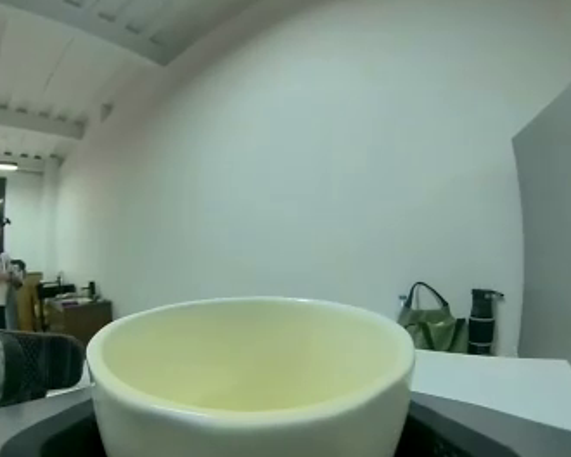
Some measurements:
What's the spatial distance between the spot at (256, 11) and the spot at (134, 239) in feet? Answer: Best guess: 6.2 ft.
Is the distance from the camera to the spot at (134, 239) greater than the distance to the spot at (307, 54)? Answer: yes
How far are the spot at (206, 234) and the spot at (40, 158) from each other in feet? Answer: About 13.2 ft.
Under 7.4 ft from the camera, the spot at (40, 158)? Answer: no
Looking at this photo, what's the depth of the spot at (270, 63) in feet? Answer: About 4.4 ft from the camera.
